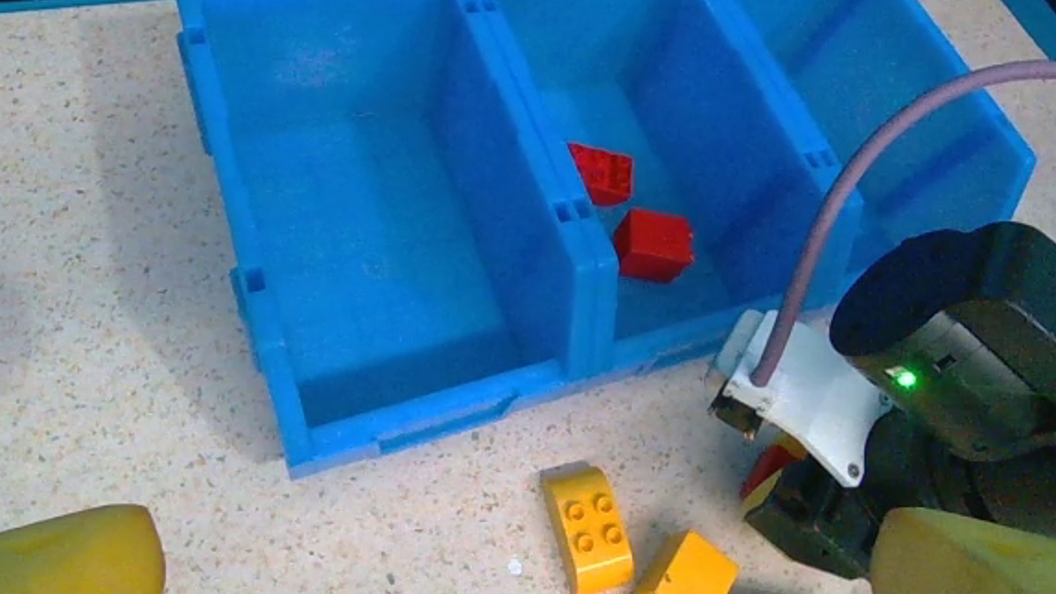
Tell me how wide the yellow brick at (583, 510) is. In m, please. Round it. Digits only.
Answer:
0.03
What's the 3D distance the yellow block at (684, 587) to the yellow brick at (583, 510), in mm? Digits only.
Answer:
61
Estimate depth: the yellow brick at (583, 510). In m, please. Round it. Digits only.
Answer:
0.37
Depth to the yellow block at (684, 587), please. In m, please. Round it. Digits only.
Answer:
0.35
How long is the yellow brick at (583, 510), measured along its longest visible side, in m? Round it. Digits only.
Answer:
0.06
